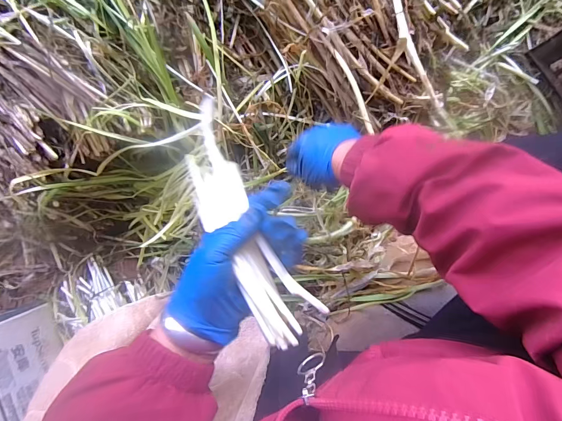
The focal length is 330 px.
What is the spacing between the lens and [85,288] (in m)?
0.666

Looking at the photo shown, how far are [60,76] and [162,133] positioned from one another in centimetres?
15.0

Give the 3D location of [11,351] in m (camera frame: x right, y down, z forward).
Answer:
(-0.484, 0.255, 0.602)

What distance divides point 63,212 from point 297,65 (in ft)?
1.531

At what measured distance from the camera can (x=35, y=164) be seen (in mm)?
510

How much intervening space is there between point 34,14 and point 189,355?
1.666 ft

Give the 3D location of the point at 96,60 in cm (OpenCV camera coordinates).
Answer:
(-26.4, -21.6, 47.8)

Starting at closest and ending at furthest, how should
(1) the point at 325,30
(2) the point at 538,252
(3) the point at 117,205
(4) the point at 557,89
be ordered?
(2) the point at 538,252, (1) the point at 325,30, (4) the point at 557,89, (3) the point at 117,205

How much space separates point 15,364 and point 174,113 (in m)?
0.540

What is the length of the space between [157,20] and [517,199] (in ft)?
1.587

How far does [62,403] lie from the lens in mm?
227

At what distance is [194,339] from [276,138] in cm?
30.9

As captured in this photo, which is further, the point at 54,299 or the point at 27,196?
the point at 54,299

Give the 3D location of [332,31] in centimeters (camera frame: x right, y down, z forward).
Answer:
(6.8, -23.5, 42.6)

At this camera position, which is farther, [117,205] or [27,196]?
[117,205]

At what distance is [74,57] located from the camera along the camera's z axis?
1.544 ft

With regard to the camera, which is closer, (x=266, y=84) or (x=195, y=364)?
(x=195, y=364)

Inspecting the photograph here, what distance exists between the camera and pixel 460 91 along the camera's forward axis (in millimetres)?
522

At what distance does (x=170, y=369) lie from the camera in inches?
9.33

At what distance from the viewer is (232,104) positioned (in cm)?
47.1

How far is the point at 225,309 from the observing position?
0.827 ft

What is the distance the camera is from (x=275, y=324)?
9.97 inches

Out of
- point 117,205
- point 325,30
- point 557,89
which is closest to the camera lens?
point 325,30
